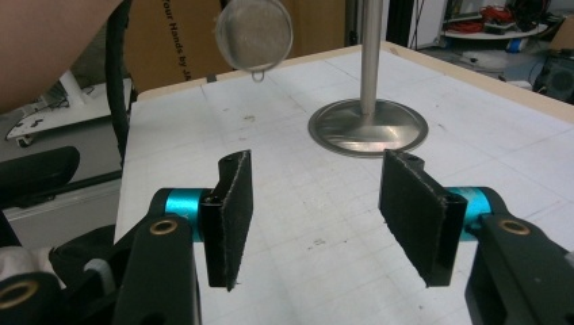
Relative to the camera, is point (245, 282) farther off than point (313, 178)? Yes or no? no
Compute the norm of the vector from point (245, 282) to point (238, 192). Write numbers in words. fifteen centimetres
So how far away from us is point (161, 203) in this picture? Write numbers in words. eight centimetres
Is distance camera to point (67, 167) smaller than 18 centimetres? Yes or no? no
Please tell me the depth of point (238, 192) as seen from the camera. Write numbers in words. nine centimetres
So is point (270, 237) further from the camera than 50 centimetres, would you say? Yes or no? no
What's the camera's distance to point (30, 214)? Write numbers in words. one hundred thirty-nine centimetres
